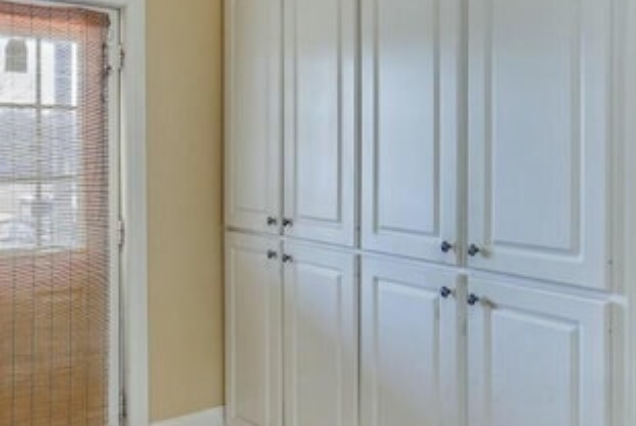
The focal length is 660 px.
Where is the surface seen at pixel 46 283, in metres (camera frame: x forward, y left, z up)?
(2.68, 1.15, -0.30)

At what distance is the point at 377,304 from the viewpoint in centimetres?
241

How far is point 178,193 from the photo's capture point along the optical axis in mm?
3016

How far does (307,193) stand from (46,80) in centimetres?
119

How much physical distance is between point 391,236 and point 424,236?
5.7 inches

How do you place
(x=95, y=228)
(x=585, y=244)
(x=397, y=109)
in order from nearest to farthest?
1. (x=585, y=244)
2. (x=397, y=109)
3. (x=95, y=228)

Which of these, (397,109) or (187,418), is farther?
(187,418)

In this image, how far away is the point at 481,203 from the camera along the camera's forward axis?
2051 mm

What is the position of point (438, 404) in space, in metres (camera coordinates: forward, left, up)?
(2.22, -0.37, -0.60)

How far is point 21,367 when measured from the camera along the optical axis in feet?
8.65

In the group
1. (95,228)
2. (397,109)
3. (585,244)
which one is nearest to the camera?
(585,244)

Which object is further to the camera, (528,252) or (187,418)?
(187,418)

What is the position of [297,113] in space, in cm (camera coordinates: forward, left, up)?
(268, 9, 41)

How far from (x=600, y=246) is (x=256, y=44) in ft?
5.48

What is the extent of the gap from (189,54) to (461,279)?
1648 millimetres

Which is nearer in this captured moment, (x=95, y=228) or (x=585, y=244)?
(x=585, y=244)

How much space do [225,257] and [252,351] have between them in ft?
1.50

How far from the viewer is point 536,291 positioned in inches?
76.7

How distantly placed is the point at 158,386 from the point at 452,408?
143 cm

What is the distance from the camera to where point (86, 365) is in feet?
9.29

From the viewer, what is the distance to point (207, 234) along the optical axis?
313 centimetres

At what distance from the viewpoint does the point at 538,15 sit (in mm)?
1881

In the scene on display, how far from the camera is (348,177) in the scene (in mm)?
2477
